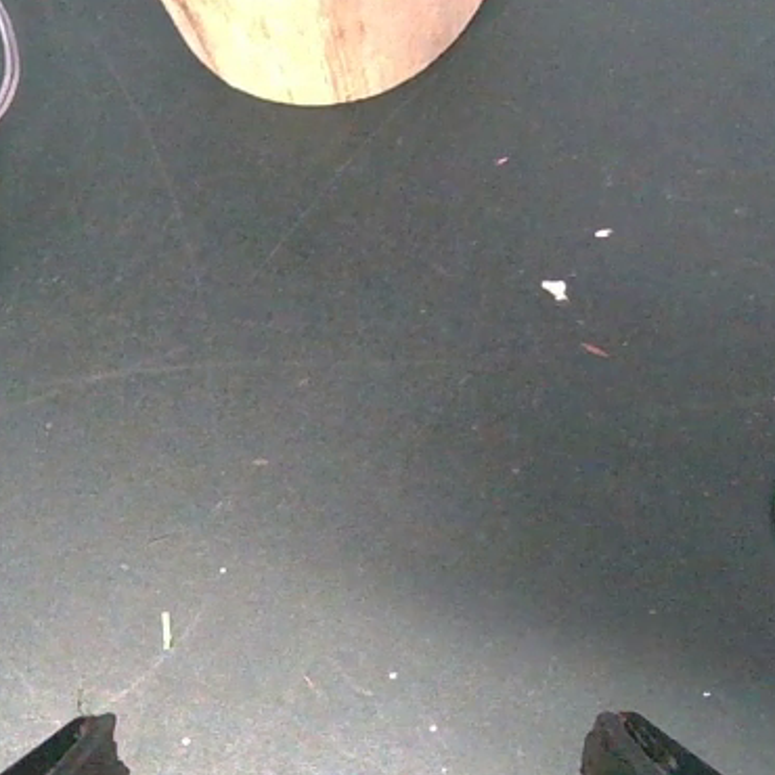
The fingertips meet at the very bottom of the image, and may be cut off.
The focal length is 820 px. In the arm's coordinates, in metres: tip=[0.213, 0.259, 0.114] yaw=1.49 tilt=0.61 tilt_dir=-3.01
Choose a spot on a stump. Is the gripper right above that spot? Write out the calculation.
Stump: at (296, 36)
Where the gripper would land: (418, 670)
Offset right in the picture ≈ -0.023 m
Offset up in the picture ≈ 0.148 m
Picture right, in the arm's axes = (cos(yaw), sin(yaw)) = (cos(1.49), sin(1.49)) = (0.081, 0.997)
Picture up, in the arm's axes = (-sin(yaw), cos(yaw)) = (-0.997, 0.081)
Move = offset right × picture right + offset up × picture up = -0.023 × (0.081, 0.997) + 0.148 × (-0.997, 0.081) = (-0.149, -0.011) m
Target = tip + move = (0.213, 0.259) + (-0.149, -0.011) = (0.064, 0.248) m
Length of the move = √((-0.149)² + (-0.011)²) = 0.149 m
Lined up (within 0.02 m)? 0.149 ≥ 0.02, so no
